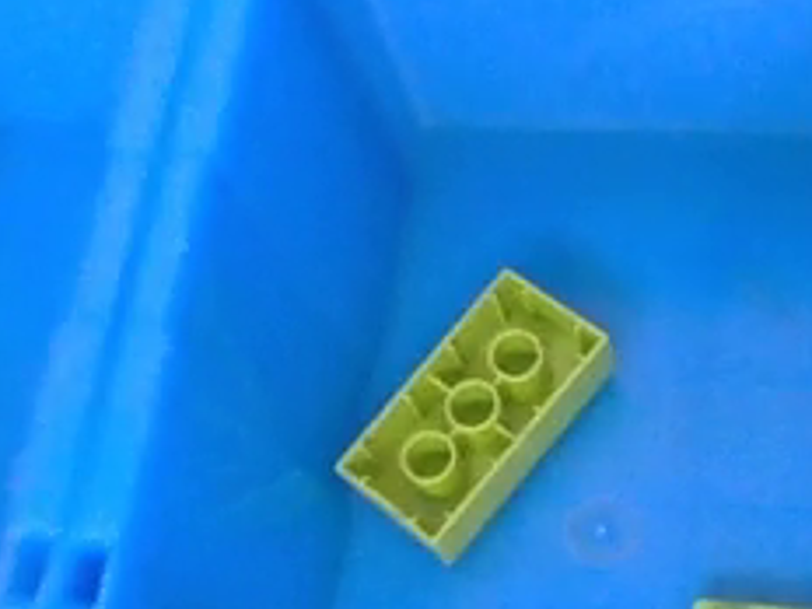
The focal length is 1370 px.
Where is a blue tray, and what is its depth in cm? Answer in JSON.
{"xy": [29, 169], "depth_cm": 40.8}
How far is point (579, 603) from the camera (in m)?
0.32
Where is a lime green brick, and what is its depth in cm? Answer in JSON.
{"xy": [519, 362], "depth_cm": 33.2}
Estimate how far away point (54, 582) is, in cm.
23.6
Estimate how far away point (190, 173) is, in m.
0.26
